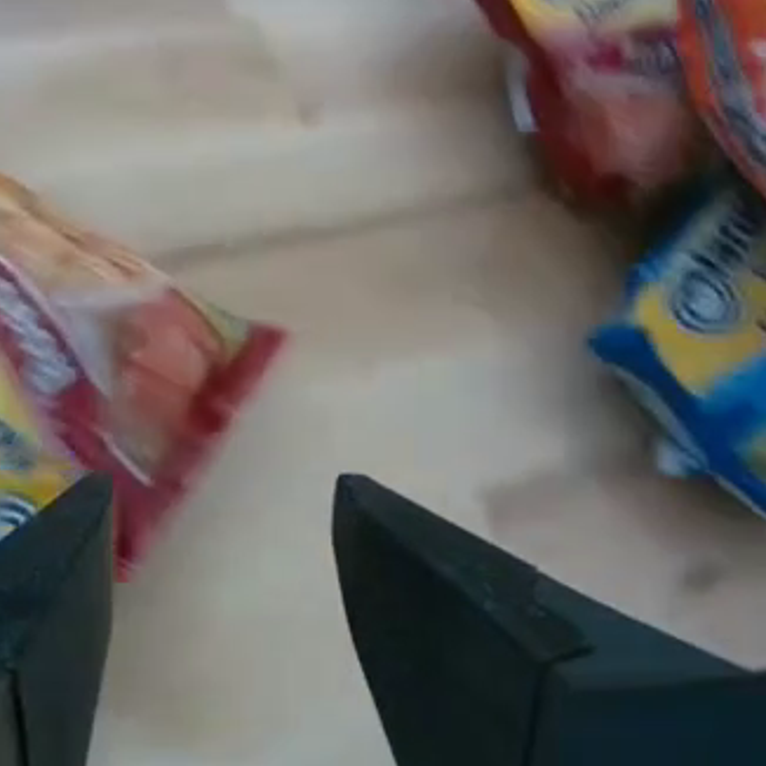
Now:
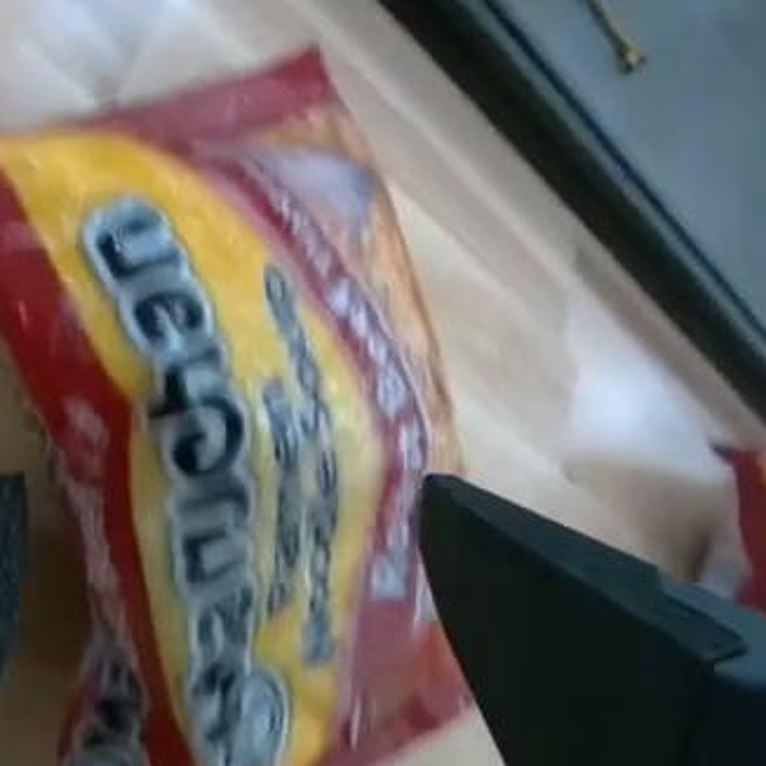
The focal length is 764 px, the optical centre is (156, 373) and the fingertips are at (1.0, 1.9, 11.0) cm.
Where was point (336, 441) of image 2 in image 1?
out of view
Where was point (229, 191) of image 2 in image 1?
out of view
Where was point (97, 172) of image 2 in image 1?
out of view
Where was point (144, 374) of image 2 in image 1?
out of view
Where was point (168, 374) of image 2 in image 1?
out of view
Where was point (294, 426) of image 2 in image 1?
out of view
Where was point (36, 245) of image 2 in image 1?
out of view
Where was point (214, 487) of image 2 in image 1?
out of view
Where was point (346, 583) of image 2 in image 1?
[13, 405]
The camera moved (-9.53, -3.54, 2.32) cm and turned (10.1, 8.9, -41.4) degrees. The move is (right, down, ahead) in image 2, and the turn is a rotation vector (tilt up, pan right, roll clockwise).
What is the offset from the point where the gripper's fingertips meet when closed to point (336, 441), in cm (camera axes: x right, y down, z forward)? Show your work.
Same point in image 1: out of view, so can't triangulate
Depth by eye ≈ 11.9 cm
Right of the camera = (x − centre x) × depth / focal length = (336 − 156) × 11.9 / 764 = 2.8 cm
Down from the camera = (y − centre y) × depth / focal length = (441 − 373) × 11.9 / 764 = 1.1 cm
From the fingertips = (right, down, depth) − fingertips = (2.8, 1.1, 11.9) − (1.0, 1.9, 11.0) = (1.8, -0.8, 0.9) cm
Is that point where the fingertips would close? maybe
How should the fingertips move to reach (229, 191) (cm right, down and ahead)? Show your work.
Same point in image 1: out of view, so can't triangulate
Depth by eye ≈ 11.8 cm
Right of the camera = (x − centre x) × depth / focal length = (229 − 156) × 11.8 / 764 = 1.1 cm
Down from the camera = (y − centre y) × depth / focal length = (191 − 373) × 11.8 / 764 = -2.8 cm
From the fingertips = (right, down, depth) − fingertips = (1.1, -2.8, 11.8) − (1.0, 1.9, 11.0) = (0.1, -4.7, 0.8) cm
Is that point where the fingertips would close? no
